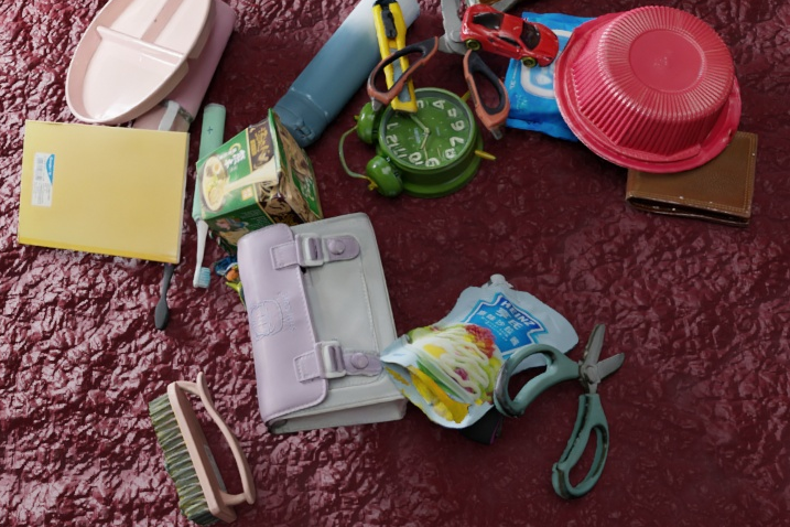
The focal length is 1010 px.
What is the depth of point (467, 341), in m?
0.94
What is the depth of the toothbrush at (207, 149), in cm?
113.8
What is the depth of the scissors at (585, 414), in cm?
93.2
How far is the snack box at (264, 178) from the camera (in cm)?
108.2
